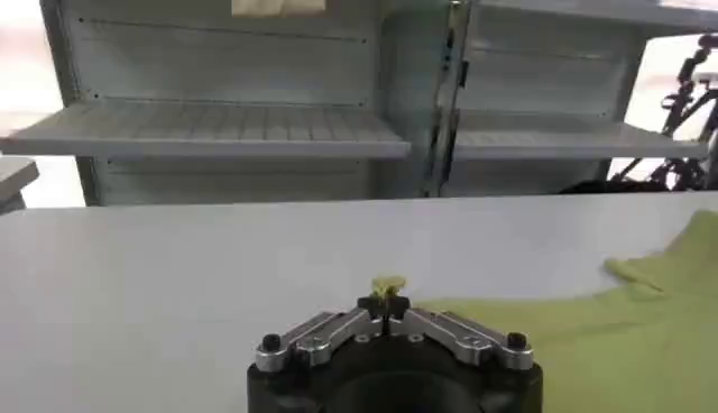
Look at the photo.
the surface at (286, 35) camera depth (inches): 44
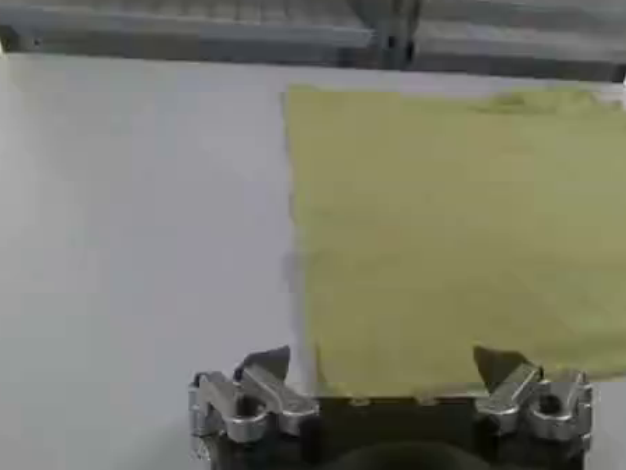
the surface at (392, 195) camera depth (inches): 15
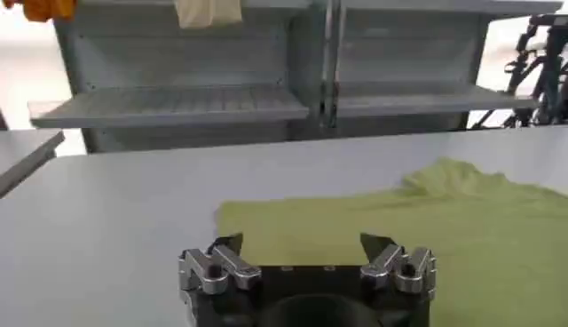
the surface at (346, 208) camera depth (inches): 16
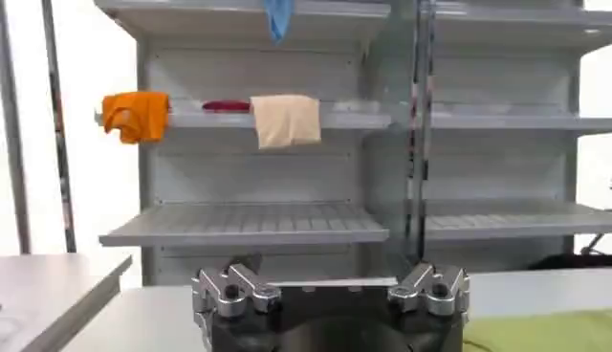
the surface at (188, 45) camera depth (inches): 50
